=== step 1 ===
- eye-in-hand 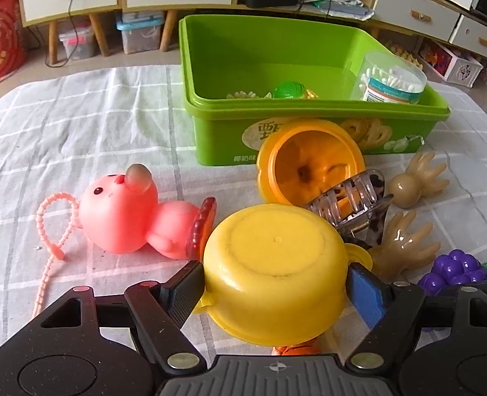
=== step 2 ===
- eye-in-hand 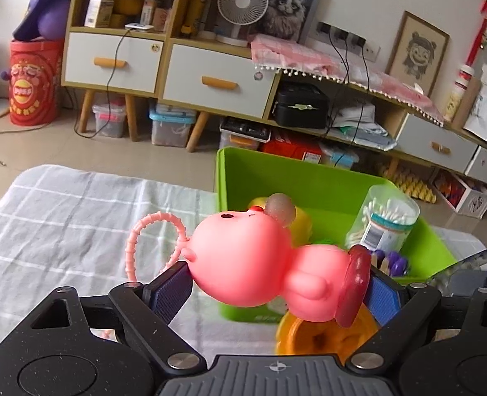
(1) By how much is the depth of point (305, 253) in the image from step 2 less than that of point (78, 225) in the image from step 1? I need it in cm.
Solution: 5 centimeters
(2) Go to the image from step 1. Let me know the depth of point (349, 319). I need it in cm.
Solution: 18 centimeters
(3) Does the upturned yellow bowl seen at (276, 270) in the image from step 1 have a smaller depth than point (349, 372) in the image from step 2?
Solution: no
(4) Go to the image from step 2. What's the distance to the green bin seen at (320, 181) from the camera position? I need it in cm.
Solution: 40 centimeters
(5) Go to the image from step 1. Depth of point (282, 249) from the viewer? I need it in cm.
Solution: 13 centimeters
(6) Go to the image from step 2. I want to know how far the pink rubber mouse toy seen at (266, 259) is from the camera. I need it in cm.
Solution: 12 centimeters
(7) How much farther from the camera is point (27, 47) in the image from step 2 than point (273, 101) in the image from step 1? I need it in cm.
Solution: 66 centimeters
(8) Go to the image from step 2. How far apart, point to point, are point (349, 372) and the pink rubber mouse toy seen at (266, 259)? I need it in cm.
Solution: 7 centimeters
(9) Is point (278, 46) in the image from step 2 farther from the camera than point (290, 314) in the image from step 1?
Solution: yes
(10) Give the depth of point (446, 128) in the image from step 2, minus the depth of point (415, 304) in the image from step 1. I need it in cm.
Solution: 102 centimeters
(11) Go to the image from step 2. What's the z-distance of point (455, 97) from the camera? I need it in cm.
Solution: 124 centimeters
